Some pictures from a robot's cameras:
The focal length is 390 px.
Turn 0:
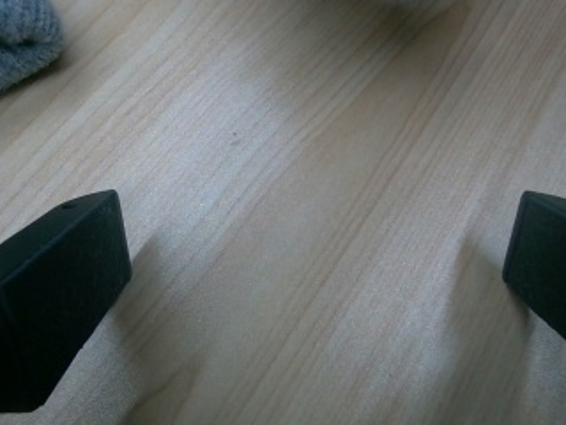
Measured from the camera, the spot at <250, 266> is 96mm away.
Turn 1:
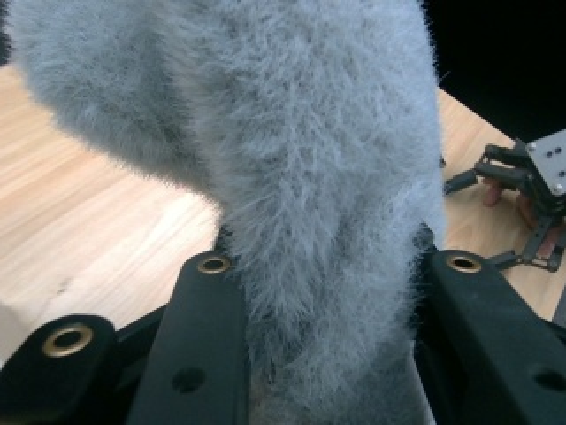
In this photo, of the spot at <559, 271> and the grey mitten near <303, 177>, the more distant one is the spot at <559, 271>.
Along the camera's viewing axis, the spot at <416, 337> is 79mm out.
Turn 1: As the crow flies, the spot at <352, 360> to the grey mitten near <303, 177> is 37mm.
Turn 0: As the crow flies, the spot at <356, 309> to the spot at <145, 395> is 52mm.
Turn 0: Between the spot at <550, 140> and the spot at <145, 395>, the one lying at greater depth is the spot at <550, 140>.
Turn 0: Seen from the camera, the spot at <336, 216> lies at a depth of 101mm.
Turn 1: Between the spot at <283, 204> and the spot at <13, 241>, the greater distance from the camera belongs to the spot at <13, 241>.
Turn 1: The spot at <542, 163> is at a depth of 333mm.
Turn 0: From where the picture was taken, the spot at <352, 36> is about 125mm away.
